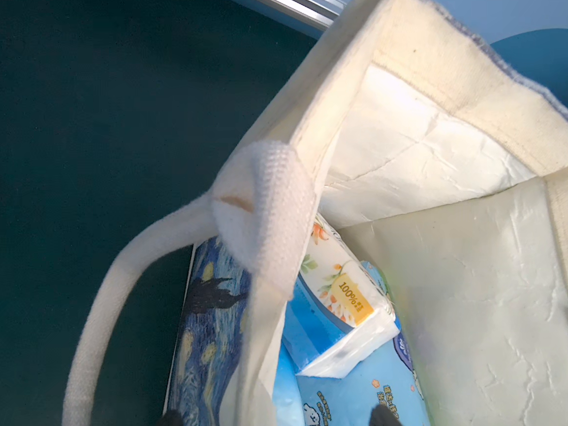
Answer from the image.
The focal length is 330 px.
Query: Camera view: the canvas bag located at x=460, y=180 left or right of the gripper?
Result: right
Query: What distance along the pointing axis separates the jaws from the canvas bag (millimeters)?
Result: approximately 134 mm
